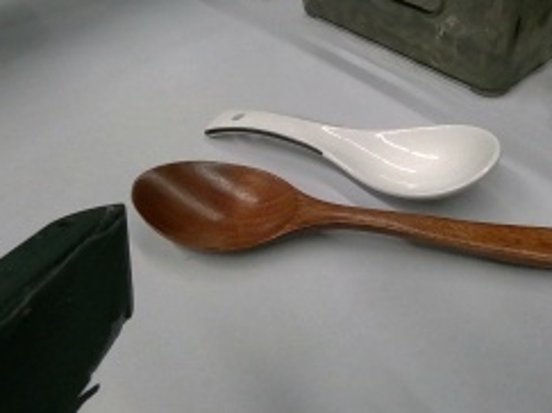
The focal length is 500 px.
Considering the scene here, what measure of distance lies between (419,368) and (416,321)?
0.62 inches

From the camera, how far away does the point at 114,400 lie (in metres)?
0.157

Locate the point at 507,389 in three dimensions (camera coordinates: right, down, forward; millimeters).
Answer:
(65, 52, 136)

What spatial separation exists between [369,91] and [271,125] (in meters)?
0.060

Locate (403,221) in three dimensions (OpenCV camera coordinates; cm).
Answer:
(4.4, 0.5, 16.8)

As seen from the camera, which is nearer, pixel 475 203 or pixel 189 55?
pixel 475 203

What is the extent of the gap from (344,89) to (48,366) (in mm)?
208

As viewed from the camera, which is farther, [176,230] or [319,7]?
[319,7]

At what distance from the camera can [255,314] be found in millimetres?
168

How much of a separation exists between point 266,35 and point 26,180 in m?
0.157

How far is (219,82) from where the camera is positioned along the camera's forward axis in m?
0.272

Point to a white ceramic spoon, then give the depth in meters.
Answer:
(403, 153), 0.193 meters

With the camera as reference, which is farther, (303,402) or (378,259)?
(378,259)

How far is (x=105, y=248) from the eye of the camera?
3.07 inches

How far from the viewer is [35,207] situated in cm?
22.6

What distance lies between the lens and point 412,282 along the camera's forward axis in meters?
0.165

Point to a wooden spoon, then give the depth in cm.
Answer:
[223, 205], 18.8 cm

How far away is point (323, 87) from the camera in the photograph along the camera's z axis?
0.252m

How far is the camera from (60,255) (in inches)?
2.73
